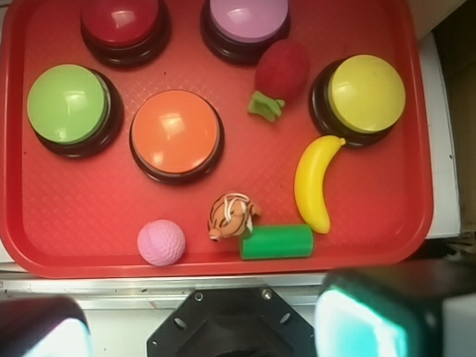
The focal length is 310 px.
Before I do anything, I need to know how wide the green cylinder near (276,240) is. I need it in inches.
Roughly 1.2 inches

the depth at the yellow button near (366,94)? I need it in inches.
Roughly 10.1 inches

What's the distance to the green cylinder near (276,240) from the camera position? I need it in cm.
Roughly 26.5 centimeters

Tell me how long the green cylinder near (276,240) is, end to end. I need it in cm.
Roughly 6.2 centimeters

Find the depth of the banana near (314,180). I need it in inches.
Roughly 10.6 inches

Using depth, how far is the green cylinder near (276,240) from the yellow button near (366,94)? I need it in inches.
Roughly 5.8 inches

